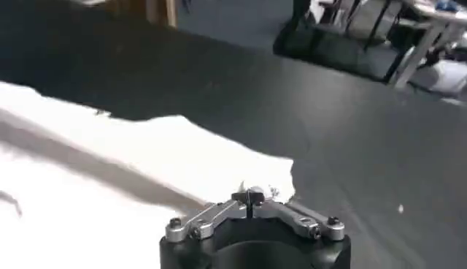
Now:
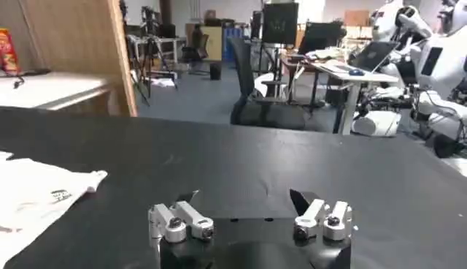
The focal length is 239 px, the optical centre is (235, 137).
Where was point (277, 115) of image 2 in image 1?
[328, 48]
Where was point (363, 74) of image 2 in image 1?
[455, 11]
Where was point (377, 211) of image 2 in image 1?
[428, 195]
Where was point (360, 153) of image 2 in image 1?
[425, 119]
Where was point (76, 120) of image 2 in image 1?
[113, 22]
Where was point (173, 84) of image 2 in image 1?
out of view
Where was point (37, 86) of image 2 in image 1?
out of view
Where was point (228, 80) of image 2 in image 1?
out of view
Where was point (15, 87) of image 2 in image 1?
out of view
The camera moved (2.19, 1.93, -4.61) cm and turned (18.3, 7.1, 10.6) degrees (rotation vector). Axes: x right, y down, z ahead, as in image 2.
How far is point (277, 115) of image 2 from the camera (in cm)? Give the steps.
Match in image 1: (328, 48)
Lens distortion: small
Without the rotation = (328, 48) rotated by (-18.3, -7.1, -10.6) degrees = (281, 118)
Parallax in x = 281 − 277 = 4 px, too small to triangulate
Depth ≈ 169.2 cm
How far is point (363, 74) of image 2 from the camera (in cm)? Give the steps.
Match in image 1: (455, 11)
Lens distortion: small
Without the rotation = (455, 11) rotated by (-18.3, -7.1, -10.6) degrees = (370, 76)
Parallax in x = 370 − 363 = 7 px, too small to triangulate
Depth ≈ 145.3 cm
